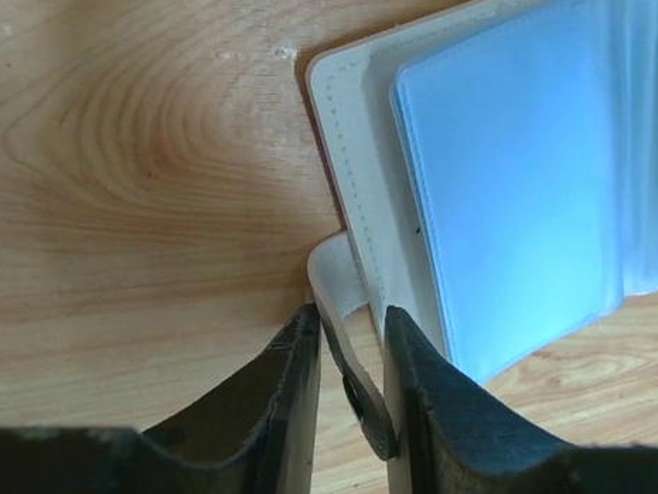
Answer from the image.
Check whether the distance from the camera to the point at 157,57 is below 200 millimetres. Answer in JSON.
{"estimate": true}
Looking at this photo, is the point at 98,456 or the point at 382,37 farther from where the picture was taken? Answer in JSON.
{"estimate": "point at 382,37"}
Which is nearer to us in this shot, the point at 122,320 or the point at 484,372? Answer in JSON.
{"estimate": "point at 122,320"}
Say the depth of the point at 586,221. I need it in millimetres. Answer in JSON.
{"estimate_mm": 164}
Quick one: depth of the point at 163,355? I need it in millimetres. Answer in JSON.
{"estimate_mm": 142}
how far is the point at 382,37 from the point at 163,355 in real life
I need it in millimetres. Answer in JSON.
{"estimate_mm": 86}
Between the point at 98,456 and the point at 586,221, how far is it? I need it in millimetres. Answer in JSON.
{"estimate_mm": 156}
